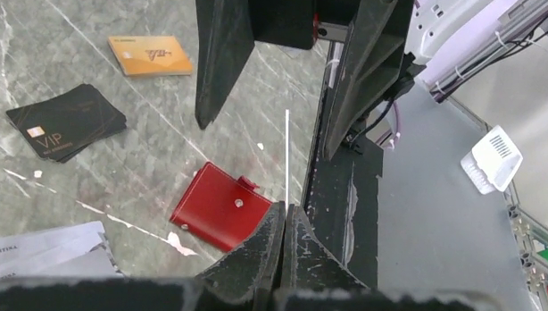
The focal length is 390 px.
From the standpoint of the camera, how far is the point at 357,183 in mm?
560

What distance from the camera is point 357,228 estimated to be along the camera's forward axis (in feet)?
1.666

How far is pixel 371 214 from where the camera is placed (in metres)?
0.538

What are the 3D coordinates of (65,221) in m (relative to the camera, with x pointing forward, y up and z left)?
(0.332, -0.055, 0.172)

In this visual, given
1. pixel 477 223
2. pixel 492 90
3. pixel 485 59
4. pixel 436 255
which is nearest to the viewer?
pixel 436 255

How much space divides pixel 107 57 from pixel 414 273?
0.479 meters

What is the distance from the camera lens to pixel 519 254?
2.391ft

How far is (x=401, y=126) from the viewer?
73.2cm

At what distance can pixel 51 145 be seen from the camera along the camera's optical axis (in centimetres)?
35.5

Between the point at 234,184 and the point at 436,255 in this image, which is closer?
the point at 234,184

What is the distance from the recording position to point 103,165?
0.376 m

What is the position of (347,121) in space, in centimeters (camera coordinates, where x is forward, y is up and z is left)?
(19.1, 1.7, -3.7)

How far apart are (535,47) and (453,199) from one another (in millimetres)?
578

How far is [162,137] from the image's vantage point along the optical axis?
0.428m

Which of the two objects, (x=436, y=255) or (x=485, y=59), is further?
(x=485, y=59)

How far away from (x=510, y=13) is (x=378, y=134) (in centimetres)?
41.6

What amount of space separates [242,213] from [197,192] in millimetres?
52

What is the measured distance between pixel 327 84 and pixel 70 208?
45.4 cm

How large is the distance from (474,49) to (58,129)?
81.9 cm

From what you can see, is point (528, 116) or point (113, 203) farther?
point (528, 116)

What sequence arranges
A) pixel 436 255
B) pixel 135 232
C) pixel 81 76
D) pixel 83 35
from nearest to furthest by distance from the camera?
pixel 135 232 → pixel 81 76 → pixel 83 35 → pixel 436 255

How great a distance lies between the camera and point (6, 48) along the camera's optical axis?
388 millimetres

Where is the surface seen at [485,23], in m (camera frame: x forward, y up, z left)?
(0.809, 0.287, -0.460)
